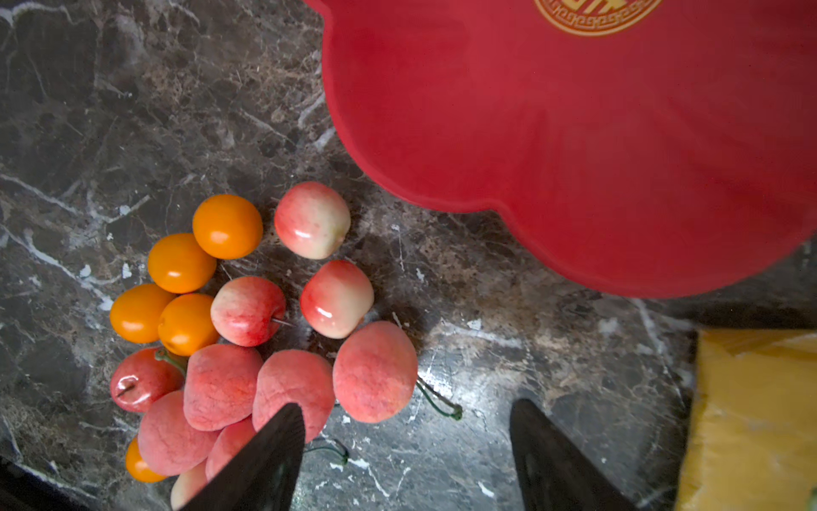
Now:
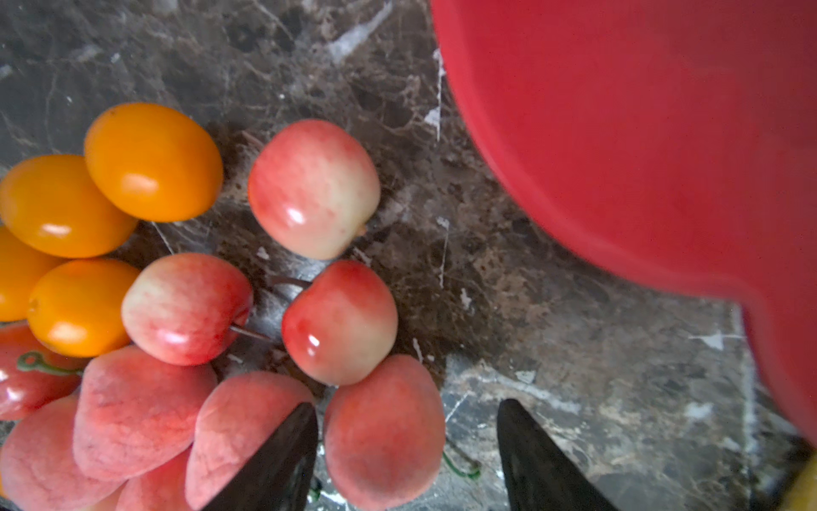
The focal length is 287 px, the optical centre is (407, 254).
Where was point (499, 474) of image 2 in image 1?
[478, 414]
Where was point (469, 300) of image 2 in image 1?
[422, 276]
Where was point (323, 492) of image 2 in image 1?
[350, 459]
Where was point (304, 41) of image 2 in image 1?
[300, 144]
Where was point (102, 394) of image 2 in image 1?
[200, 367]
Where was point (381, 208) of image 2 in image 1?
[356, 226]
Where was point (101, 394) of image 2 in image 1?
[199, 367]
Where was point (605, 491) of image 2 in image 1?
[564, 415]
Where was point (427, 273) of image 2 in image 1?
[392, 263]
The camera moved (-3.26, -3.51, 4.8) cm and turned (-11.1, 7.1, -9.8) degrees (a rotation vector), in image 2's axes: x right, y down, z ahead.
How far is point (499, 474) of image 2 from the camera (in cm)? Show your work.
Match in image 1: (478, 414)
Lens distortion: small, but non-square pixels can throw off triangulation
Estimated depth ≈ 12.2 cm
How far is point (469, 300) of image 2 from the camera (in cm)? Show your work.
Match in image 1: (422, 276)
Lens distortion: small
Corrected for the turn = (422, 276) rotated by (11.1, -7.1, 9.8) degrees = (387, 220)
Parallax in x = 387 - 469 = -82 px
Pixels from centre = 387 - 407 = -20 px
Depth = (focal length × move right - pixels from centre × move ahead) / parallax = (287 × (-3.26) - (-20) × 4.8) / (-82) = (-935.62 - (-96)) / (-82) = -839.62 / (-82) = 10.2 cm
